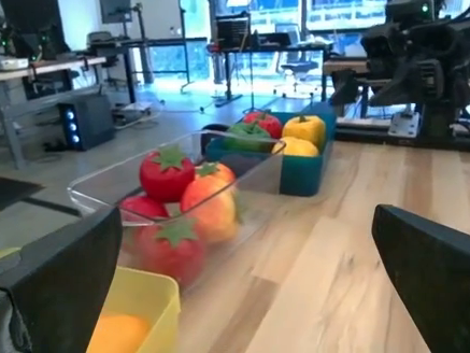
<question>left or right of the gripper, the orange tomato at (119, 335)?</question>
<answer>left</answer>
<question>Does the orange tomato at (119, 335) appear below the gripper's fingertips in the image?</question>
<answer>yes</answer>
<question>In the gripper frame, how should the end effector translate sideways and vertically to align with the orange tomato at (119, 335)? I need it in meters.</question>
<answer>left 0.078 m, then down 0.143 m</answer>
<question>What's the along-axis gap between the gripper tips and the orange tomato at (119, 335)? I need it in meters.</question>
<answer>0.092 m</answer>
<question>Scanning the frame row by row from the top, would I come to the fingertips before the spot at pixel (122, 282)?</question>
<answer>yes</answer>
